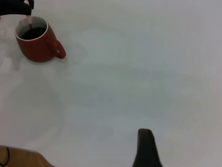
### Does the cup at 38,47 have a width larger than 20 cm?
No.

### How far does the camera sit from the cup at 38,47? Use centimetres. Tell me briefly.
Close to 52.7 cm.

